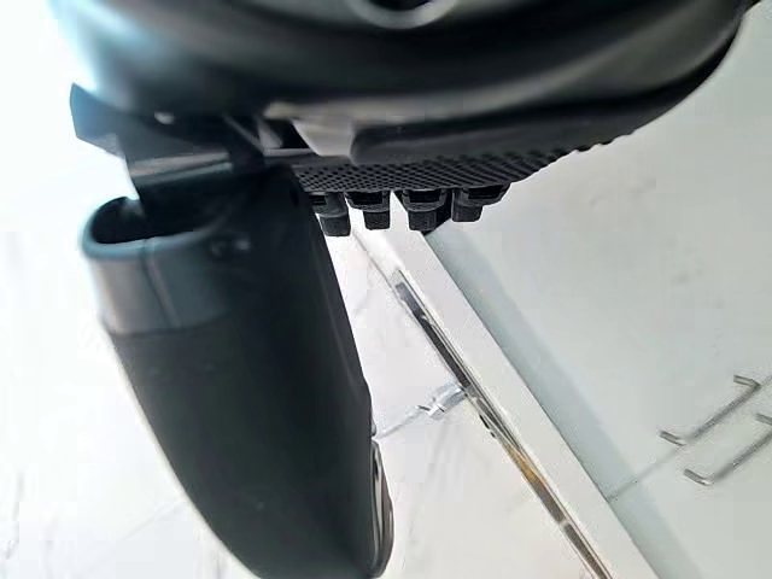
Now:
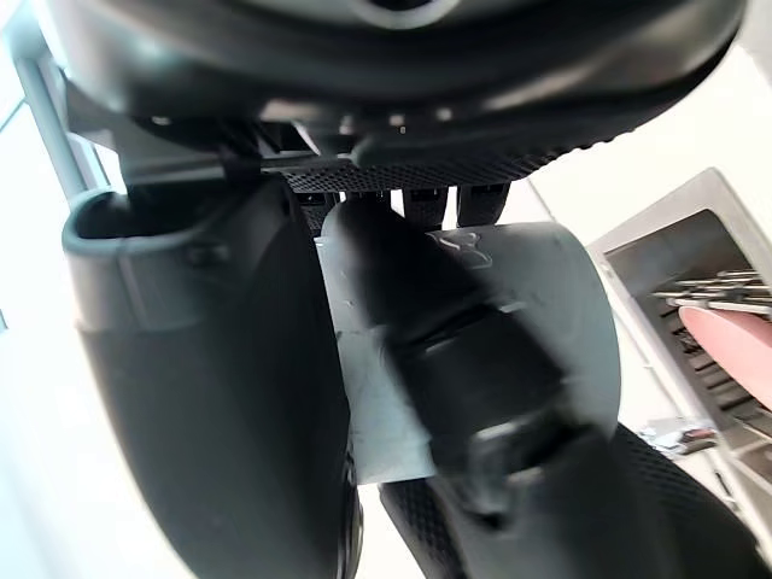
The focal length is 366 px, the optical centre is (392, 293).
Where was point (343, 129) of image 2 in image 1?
on the gripper
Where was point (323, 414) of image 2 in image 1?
on the gripper
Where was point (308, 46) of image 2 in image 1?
on the gripper
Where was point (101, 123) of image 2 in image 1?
on the gripper
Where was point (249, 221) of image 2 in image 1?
on the gripper
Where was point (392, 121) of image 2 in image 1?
on the gripper
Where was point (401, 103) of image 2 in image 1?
on the gripper
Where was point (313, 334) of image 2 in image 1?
on the gripper
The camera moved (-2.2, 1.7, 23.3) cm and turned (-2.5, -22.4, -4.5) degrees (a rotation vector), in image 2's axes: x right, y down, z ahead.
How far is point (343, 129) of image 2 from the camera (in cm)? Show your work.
Same point in image 1: it moves with the camera, so can't triangulate
Depth by eye ≈ 5.0 cm
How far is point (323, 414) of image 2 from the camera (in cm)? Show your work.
Same point in image 1: it moves with the camera, so can't triangulate
Depth by eye ≈ 6.3 cm
